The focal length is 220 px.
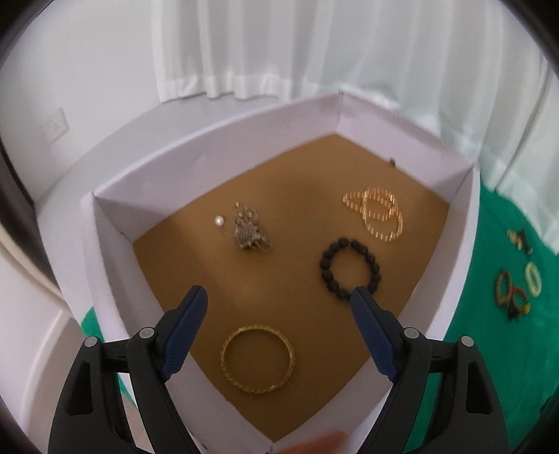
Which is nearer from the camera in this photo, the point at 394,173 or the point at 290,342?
the point at 290,342

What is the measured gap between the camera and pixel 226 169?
28.3 centimetres

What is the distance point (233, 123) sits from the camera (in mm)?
241

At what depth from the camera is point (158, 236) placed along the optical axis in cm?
24.4

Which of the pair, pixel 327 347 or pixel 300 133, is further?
pixel 300 133

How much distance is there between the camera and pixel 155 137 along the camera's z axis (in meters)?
0.455

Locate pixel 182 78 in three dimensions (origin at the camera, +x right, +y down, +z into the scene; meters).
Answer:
(-0.334, -0.545, 0.576)

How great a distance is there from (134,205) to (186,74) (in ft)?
2.163

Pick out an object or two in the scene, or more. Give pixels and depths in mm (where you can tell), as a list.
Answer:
- white pearl (219, 220): 259 mm
- plain gold bangle (257, 359)
- brown floor (186, 256): 230 mm

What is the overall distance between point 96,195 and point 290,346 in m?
0.239

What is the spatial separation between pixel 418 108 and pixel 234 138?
0.477 metres

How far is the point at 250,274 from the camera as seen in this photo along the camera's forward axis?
0.218 m

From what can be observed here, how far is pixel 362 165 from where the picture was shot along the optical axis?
0.345 m

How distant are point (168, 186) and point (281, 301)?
7.15 inches

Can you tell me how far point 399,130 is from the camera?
0.307m

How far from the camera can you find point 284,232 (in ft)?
0.828

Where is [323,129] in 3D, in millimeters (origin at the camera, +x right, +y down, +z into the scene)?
(90, -194, 376)
